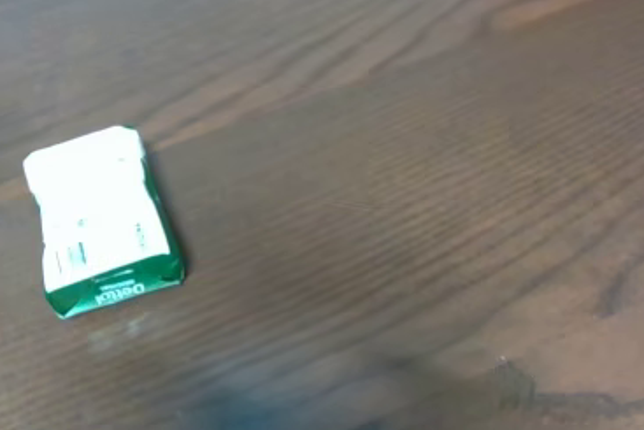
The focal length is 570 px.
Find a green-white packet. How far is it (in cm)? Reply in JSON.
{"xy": [109, 257], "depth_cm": 23.4}
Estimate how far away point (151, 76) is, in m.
0.346
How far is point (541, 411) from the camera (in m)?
0.203
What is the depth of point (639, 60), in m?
0.302
